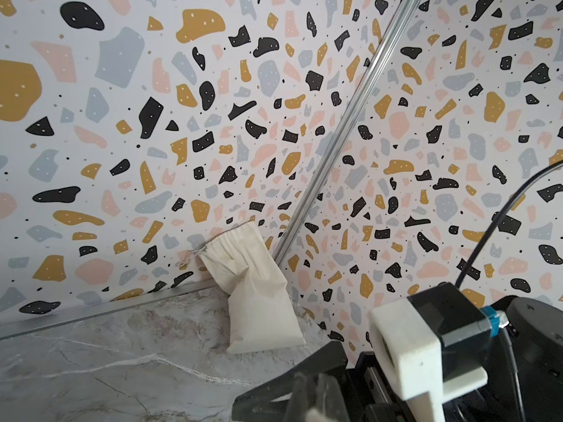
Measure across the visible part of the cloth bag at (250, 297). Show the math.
Physical span ≈ 26.9 cm
Opposite edges: (229, 230), (267, 349)
Span in the image = √((267 - 229)² + (349 - 230)²) = 125 px
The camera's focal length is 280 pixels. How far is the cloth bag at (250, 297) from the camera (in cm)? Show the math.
Distance = focal length × physical span / span in the image = 280 × 26.9 / 125 = 60.3 cm
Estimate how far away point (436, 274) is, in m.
0.70
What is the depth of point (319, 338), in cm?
76.0
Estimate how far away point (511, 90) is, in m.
0.61
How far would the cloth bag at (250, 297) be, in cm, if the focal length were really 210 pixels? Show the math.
Distance = focal length × physical span / span in the image = 210 × 26.9 / 125 = 45.2 cm
